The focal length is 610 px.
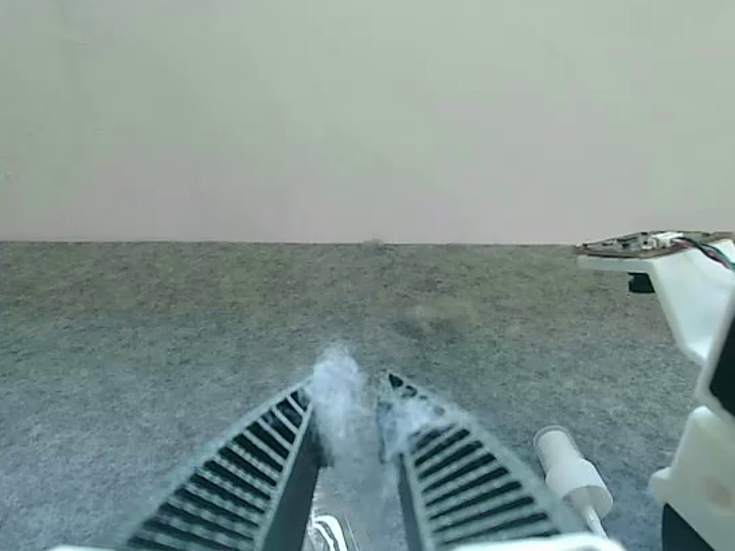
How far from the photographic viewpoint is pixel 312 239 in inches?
18.79

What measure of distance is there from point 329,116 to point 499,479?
36.6cm

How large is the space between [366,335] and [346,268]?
0.087 metres

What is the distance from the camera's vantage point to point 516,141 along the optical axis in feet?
1.416

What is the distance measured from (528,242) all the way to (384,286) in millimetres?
125

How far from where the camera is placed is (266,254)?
1.533 ft

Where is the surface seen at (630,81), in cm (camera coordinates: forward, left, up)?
(40.9, -17.3, 12.7)

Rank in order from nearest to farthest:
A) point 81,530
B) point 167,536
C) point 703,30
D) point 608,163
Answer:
1. point 167,536
2. point 81,530
3. point 703,30
4. point 608,163

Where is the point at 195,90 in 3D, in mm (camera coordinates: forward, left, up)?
(423, 119, 128)

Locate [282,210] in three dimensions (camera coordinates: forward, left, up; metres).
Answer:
(0.466, 0.065, 0.050)

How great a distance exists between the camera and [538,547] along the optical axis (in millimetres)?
78

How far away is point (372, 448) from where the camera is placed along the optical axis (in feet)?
0.370

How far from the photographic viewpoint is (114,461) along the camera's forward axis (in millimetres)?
286

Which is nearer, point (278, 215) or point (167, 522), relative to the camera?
point (167, 522)

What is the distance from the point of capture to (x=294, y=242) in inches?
18.88

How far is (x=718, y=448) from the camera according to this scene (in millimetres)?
155

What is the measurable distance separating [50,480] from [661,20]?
0.433 metres

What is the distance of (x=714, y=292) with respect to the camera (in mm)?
202

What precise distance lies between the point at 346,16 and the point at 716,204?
29.4 cm

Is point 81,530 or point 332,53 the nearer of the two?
point 81,530

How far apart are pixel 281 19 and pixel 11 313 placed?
10.44 inches

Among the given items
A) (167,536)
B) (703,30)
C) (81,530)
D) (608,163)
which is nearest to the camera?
(167,536)

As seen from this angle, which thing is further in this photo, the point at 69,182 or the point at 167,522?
the point at 69,182
